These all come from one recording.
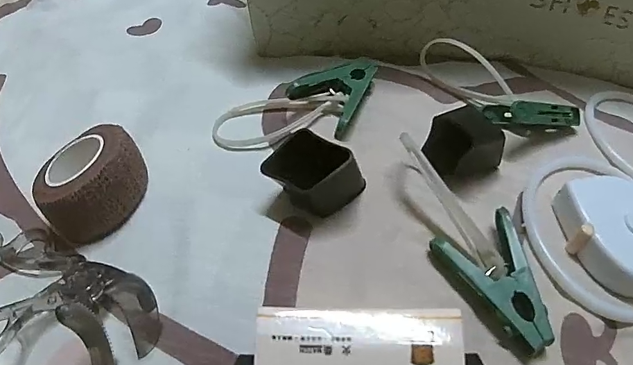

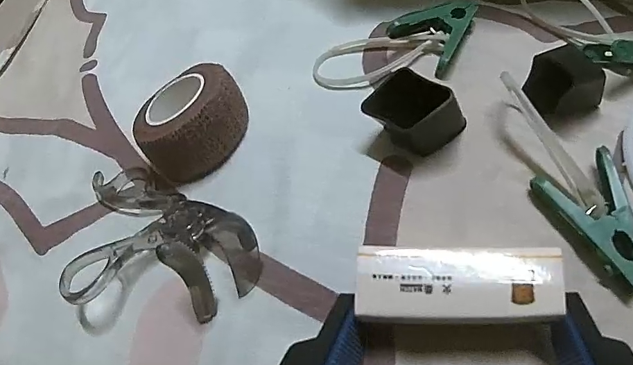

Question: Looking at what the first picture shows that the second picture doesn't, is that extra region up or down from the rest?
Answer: up

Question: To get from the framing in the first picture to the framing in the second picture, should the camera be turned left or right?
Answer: left

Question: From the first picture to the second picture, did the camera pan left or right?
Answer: left

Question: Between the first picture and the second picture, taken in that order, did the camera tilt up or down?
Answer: down

